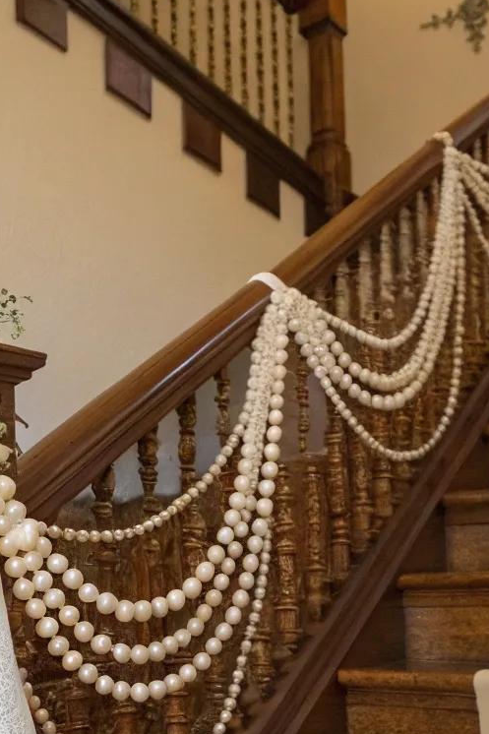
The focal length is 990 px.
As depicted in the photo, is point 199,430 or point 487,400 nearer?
point 487,400

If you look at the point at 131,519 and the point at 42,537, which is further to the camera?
the point at 131,519

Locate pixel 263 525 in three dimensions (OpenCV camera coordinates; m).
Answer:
(0.03, 0.26, 1.62)

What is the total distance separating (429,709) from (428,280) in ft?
3.17

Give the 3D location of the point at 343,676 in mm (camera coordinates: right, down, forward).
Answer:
(182, 569, 1770)

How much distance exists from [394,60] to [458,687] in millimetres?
4191

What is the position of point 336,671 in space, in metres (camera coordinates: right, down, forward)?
(0.17, 0.57, 1.79)

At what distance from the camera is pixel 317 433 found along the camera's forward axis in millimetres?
2967

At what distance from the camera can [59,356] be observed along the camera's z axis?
2.97 meters

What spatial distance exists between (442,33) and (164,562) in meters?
3.82

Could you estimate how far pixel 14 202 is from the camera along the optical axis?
292 centimetres

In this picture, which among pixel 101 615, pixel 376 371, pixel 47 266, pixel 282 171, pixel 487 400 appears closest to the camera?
pixel 101 615

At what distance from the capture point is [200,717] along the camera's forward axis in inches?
65.3

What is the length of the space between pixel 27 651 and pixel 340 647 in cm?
75

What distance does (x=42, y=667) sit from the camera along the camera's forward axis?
1375 mm

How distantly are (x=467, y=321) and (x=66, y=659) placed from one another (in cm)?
151

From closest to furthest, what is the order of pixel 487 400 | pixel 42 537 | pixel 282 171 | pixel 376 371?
pixel 42 537 → pixel 376 371 → pixel 487 400 → pixel 282 171

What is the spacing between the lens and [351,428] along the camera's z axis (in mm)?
1938

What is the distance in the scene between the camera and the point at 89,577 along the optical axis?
101 inches

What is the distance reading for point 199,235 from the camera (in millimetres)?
3566

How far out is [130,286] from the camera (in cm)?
325

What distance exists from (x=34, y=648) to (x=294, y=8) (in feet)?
12.1

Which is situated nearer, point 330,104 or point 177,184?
point 177,184
